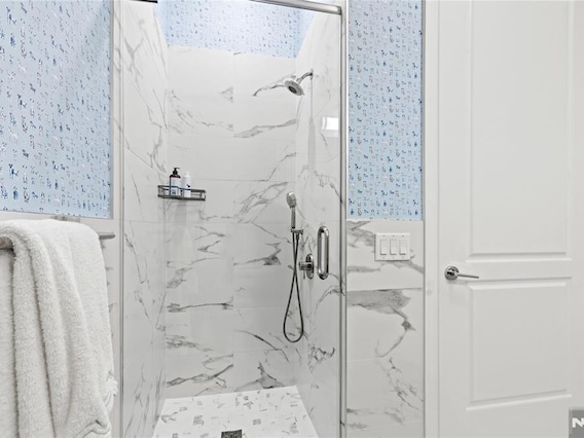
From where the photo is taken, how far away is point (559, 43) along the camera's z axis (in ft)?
4.91

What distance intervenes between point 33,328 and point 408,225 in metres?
1.21

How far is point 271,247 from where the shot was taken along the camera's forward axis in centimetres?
223

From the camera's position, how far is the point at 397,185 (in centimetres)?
138

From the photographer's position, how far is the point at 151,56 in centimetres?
172

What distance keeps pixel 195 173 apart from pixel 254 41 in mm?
949

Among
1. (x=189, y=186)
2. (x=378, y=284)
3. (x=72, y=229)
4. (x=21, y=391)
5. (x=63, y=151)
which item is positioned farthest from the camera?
(x=189, y=186)

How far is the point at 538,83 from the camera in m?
1.47

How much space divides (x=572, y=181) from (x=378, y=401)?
4.18ft

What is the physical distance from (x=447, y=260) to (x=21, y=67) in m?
1.44

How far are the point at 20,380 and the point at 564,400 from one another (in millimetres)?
1943

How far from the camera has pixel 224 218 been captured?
2172mm

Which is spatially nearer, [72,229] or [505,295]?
[72,229]

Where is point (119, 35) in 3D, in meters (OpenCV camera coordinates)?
(-0.63, -0.67, 1.29)

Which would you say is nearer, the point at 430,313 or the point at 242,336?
the point at 430,313

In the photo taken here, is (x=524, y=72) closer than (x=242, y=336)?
Yes

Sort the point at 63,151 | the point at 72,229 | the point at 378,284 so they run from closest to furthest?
1. the point at 72,229
2. the point at 63,151
3. the point at 378,284

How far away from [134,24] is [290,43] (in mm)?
1151

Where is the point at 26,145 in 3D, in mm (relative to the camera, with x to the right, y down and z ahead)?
(-545, -151, 737)

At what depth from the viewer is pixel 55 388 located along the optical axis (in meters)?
0.51

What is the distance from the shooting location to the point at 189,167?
84.3 inches

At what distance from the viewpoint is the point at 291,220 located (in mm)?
2195

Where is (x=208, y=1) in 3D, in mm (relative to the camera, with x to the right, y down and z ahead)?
(-539, -1406, 2271)
